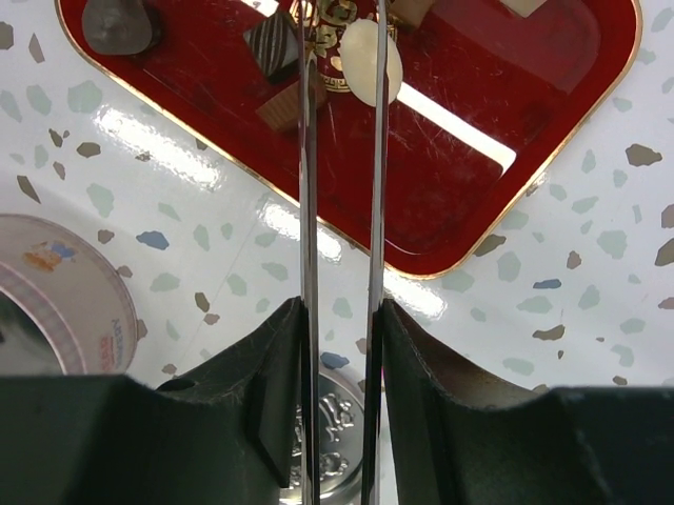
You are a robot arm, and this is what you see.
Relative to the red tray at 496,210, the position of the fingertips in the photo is lower.
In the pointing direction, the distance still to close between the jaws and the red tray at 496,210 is 3 inches.
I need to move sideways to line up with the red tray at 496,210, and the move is 3 inches to the right.
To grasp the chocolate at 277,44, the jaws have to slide left.
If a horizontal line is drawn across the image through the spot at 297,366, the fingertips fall above it.
